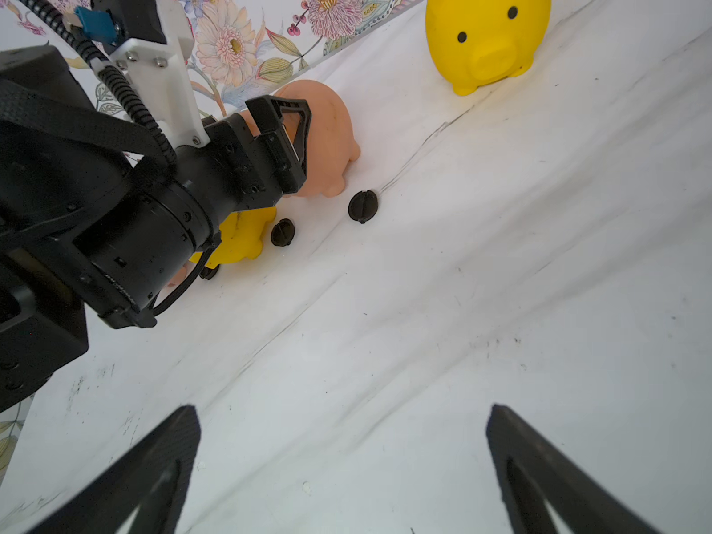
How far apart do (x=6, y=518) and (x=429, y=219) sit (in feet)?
2.608

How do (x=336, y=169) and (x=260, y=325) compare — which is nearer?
(x=336, y=169)

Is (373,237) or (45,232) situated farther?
(373,237)

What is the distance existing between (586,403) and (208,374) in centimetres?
36.6

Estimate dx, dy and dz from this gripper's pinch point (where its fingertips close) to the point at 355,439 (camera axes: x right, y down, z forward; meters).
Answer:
(0.003, 0.088, 0.160)

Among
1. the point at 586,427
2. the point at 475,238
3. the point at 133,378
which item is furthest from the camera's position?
the point at 133,378

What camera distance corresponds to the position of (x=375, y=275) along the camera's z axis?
299mm

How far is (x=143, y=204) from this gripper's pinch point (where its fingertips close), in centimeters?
15.0

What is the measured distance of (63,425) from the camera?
482mm

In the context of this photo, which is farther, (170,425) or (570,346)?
(570,346)

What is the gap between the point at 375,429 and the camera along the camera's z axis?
25.2 centimetres

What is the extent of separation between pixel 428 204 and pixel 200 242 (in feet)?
0.682

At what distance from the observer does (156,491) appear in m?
0.080

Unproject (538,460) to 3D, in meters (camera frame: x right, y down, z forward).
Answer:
(0.044, 0.044, 0.077)

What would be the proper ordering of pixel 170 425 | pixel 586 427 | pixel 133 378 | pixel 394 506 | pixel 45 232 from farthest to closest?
pixel 133 378 → pixel 394 506 → pixel 586 427 → pixel 45 232 → pixel 170 425

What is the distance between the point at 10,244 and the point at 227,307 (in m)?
0.274

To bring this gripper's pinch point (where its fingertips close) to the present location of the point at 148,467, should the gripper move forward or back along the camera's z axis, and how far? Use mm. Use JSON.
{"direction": "back", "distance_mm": 25}

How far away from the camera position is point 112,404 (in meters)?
0.434

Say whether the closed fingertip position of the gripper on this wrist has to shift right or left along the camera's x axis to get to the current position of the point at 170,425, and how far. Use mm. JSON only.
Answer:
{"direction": "left", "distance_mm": 47}

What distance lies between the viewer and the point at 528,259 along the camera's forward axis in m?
0.241

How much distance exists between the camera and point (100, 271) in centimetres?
14.1

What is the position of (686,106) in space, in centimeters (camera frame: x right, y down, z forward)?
(23.8, -10.8, 22.5)

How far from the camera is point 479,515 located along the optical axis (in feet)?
0.676

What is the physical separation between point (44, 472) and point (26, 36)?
661 mm

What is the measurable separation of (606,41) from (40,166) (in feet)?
1.330

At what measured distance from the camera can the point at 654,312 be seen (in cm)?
19.9

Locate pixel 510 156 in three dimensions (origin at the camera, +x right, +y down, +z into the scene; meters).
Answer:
(0.138, -0.094, 0.275)
